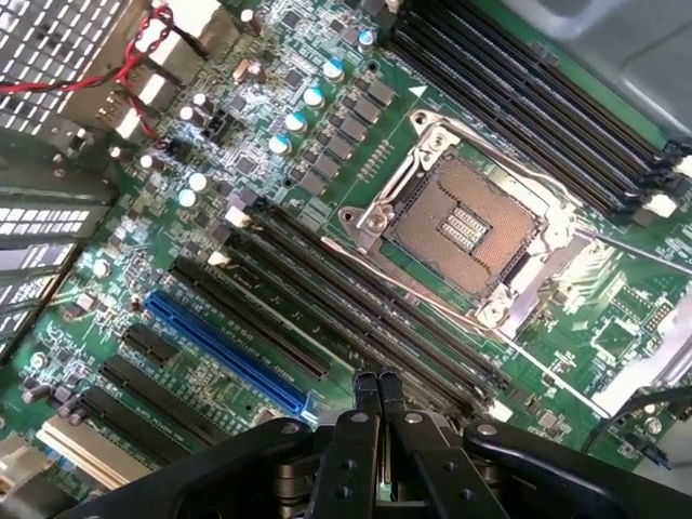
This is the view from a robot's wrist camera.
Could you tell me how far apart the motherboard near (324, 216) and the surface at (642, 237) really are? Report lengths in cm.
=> Approx. 15.0 centimeters.
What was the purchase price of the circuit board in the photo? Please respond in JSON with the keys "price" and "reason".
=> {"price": null, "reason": "The purchase price cannot be determined from the photo."}
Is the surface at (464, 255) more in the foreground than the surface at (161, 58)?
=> No.
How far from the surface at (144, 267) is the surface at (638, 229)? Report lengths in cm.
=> Approx. 23.7 centimeters.
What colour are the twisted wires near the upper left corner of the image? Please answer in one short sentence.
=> The twisted wires are red and black.
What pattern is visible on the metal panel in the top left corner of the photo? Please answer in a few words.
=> A grid of small perforations.
